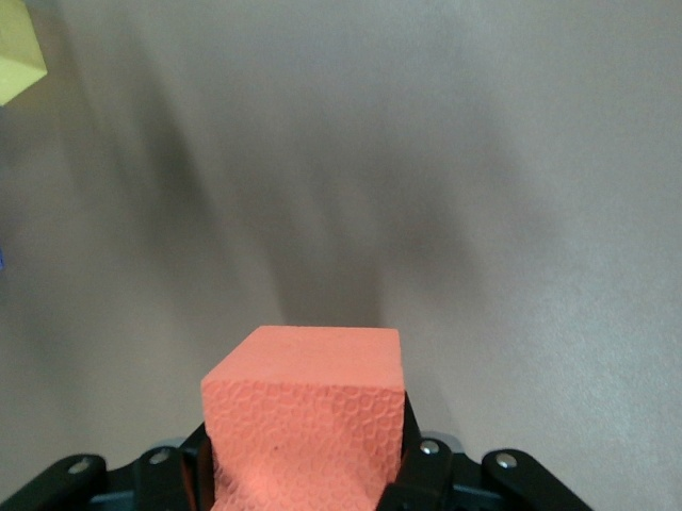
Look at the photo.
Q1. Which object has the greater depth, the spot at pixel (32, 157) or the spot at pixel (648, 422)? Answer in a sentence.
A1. The spot at pixel (32, 157) is further away.

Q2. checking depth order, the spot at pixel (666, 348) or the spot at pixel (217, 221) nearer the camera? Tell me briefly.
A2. The spot at pixel (666, 348), by the look of it.

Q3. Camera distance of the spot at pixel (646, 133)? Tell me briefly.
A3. 197 millimeters or so.

